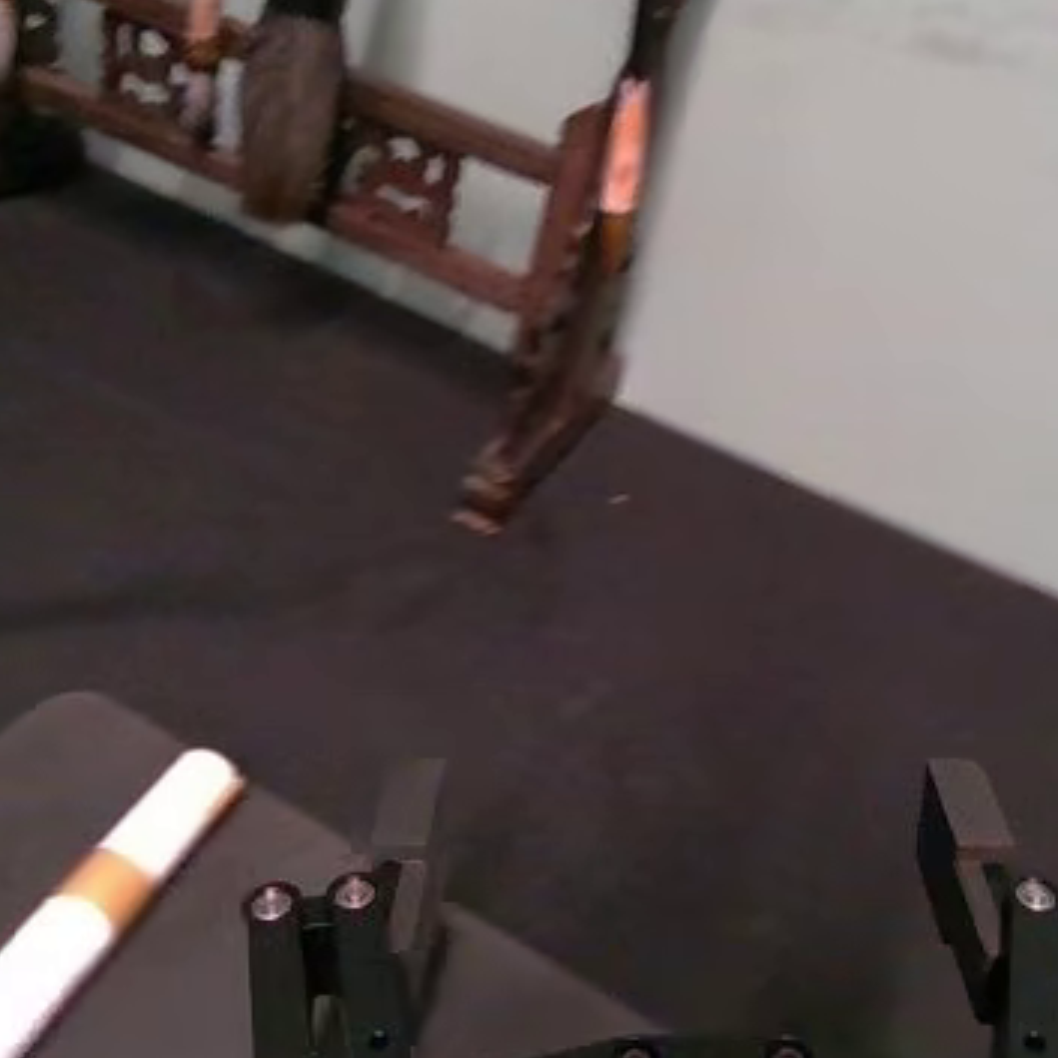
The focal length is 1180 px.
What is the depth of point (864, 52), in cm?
35.5
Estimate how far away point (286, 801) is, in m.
0.271
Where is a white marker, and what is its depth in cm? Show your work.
Position in the image: (55, 966)
Endpoints: (13, 936), (75, 993)
Span in pixels = √((75 − 13)² + (993 − 936)²) = 84 px
True span ≈ 1.6 cm
Distance from the camera = focal length × true span ÷ span in pixels = 1180 × 1.6 ÷ 84 = 22.5 cm
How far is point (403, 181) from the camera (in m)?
0.380
